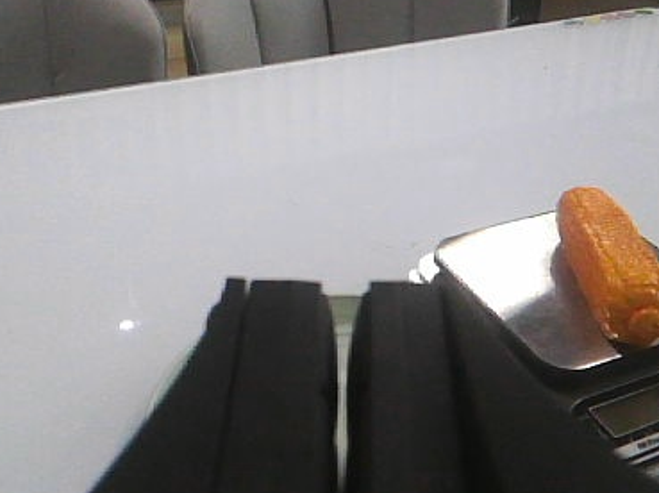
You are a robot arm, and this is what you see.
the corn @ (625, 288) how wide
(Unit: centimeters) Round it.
About 4 cm across.
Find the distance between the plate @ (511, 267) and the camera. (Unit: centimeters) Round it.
Estimated at 54 cm.
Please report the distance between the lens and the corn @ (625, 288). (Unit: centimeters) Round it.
46 cm from the camera.
